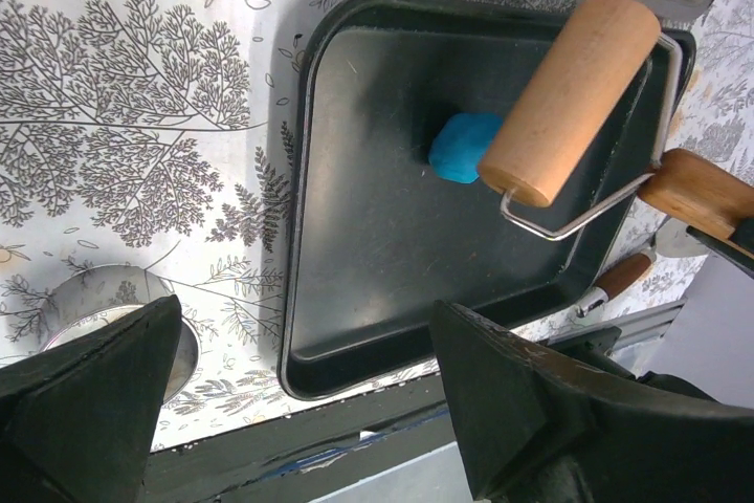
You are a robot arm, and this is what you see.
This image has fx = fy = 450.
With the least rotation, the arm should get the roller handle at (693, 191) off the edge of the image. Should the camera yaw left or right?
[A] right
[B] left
B
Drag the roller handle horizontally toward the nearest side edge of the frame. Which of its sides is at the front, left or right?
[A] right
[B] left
A
